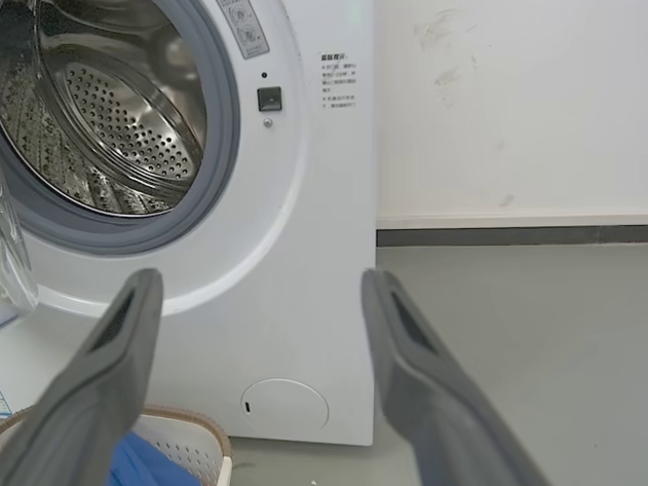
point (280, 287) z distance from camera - 55.0cm
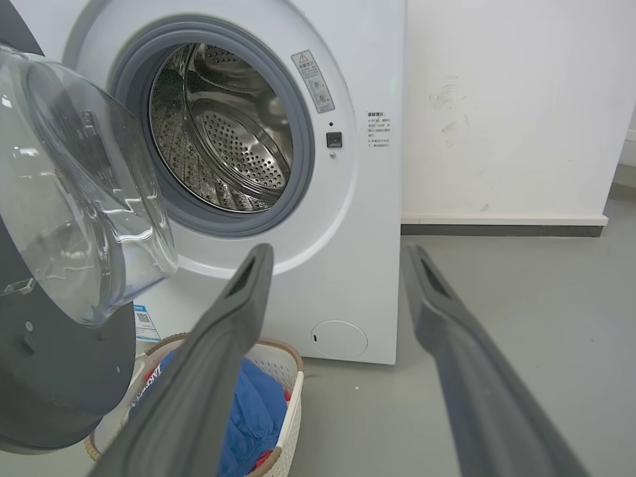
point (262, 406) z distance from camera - 51.6cm
